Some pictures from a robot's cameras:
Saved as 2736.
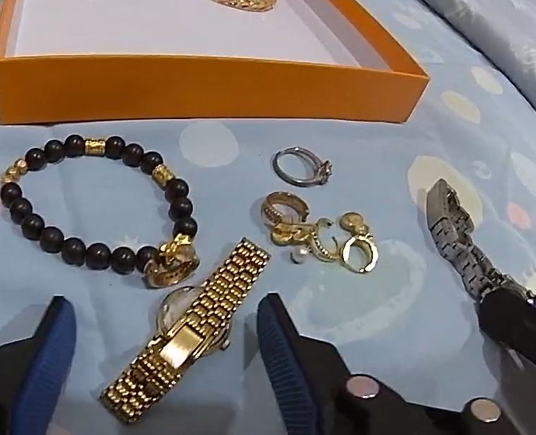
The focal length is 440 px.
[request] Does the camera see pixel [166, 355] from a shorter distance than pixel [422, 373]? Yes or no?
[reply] Yes.
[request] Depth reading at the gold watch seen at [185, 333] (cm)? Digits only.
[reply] 11.9
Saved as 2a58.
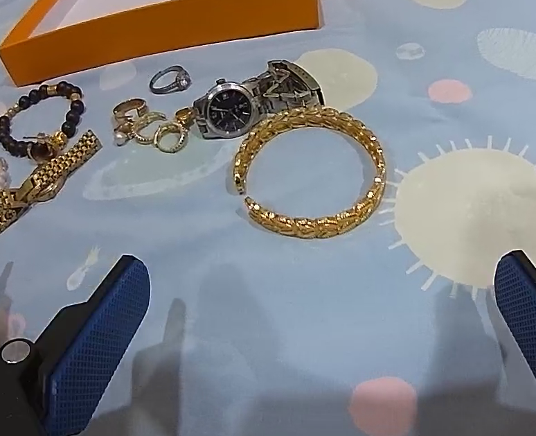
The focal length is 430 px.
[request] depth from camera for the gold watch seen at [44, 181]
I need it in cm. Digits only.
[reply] 18.0
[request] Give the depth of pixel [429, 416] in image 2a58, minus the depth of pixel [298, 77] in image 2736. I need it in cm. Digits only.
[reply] -7.2
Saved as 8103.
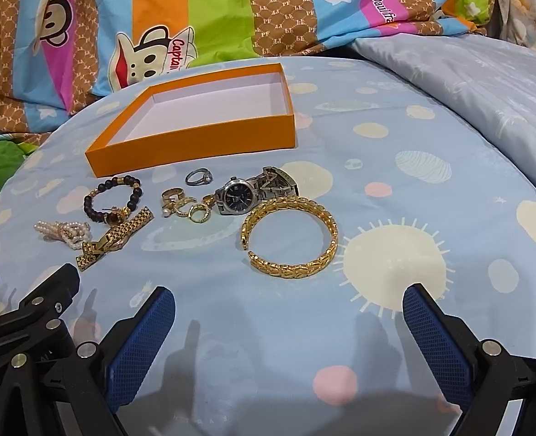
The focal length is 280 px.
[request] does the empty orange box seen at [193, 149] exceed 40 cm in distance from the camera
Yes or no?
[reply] No.
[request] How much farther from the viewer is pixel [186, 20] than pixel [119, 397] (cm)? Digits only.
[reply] 43.9
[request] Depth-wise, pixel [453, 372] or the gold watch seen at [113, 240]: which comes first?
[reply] pixel [453, 372]
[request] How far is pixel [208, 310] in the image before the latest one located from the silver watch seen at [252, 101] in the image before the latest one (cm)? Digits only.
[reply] 8.9
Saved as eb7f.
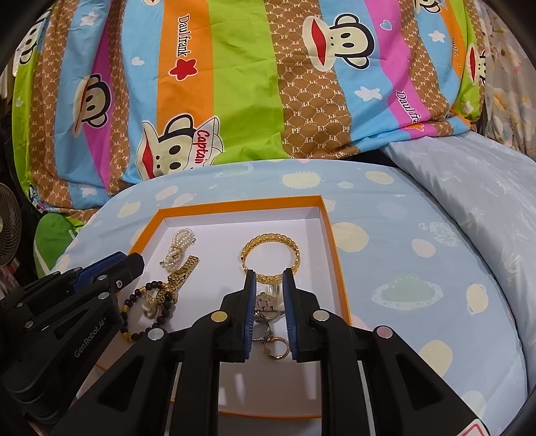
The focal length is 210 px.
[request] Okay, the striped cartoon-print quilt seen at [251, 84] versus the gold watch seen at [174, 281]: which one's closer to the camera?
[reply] gold watch
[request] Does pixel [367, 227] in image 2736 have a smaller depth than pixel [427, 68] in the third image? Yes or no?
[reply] Yes.
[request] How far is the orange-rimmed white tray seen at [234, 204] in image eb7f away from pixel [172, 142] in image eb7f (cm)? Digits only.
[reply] 28.0
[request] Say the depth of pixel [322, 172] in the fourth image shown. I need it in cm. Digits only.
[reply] 33.1
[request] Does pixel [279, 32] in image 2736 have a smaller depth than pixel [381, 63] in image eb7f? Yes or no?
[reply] Yes.
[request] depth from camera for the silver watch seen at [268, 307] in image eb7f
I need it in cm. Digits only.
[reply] 14.8
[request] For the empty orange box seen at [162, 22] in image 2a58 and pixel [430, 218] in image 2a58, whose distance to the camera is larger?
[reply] empty orange box seen at [162, 22] in image 2a58
